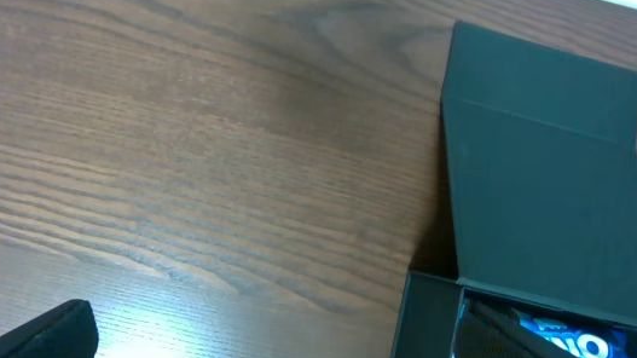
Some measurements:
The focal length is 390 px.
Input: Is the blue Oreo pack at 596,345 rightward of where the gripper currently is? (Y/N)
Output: Y.
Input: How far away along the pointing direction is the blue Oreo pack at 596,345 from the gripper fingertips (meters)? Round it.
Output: 0.15 meters.
